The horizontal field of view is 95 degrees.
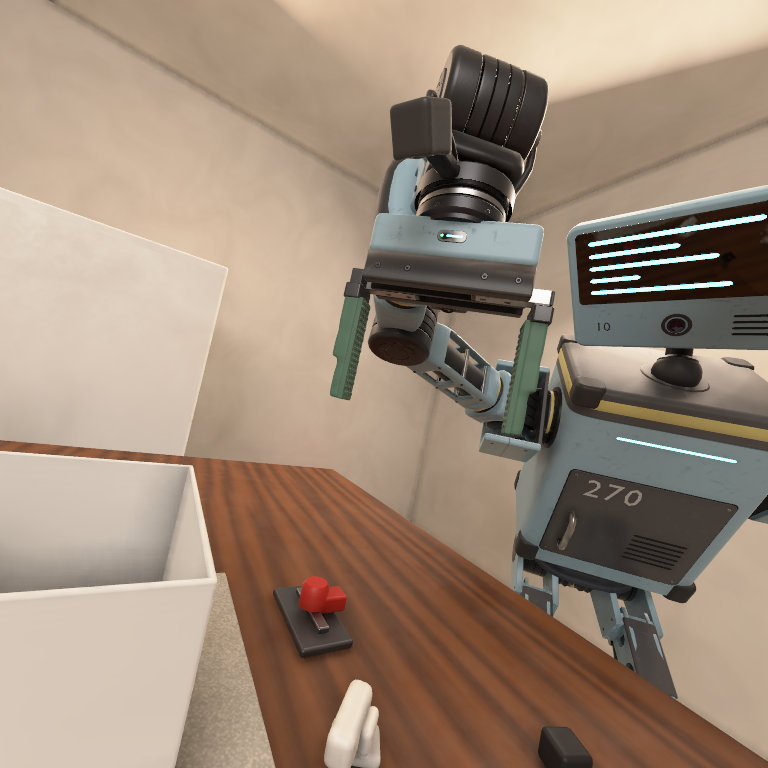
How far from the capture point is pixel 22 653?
136 mm

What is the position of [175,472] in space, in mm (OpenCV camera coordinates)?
(-206, 87, 348)

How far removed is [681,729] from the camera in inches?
12.42

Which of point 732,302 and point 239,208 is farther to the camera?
point 239,208

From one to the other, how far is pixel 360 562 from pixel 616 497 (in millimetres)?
491

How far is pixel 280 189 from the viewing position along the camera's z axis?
238.3cm

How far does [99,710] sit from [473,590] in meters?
0.452

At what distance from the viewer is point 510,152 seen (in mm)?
235

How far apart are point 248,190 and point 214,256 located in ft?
1.633

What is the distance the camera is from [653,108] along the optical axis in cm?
166.5

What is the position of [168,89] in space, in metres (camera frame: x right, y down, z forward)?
(-1.242, -1.698, 2.029)

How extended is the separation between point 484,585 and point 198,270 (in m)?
1.194

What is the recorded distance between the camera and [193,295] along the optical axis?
115.2cm

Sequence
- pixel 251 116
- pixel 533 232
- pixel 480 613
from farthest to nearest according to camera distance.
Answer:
pixel 251 116, pixel 480 613, pixel 533 232

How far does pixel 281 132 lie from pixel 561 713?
2944 millimetres

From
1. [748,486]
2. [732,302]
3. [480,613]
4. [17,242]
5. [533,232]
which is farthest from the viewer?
[17,242]

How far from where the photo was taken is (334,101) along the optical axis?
2.004m

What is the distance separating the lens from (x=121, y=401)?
106.9cm

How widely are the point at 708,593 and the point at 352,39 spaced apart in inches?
113.85

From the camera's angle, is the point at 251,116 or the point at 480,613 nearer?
the point at 480,613

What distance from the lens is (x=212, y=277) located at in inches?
46.36

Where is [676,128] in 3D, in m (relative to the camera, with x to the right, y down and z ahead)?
(1.446, -1.263, 1.740)

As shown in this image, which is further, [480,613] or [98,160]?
[98,160]
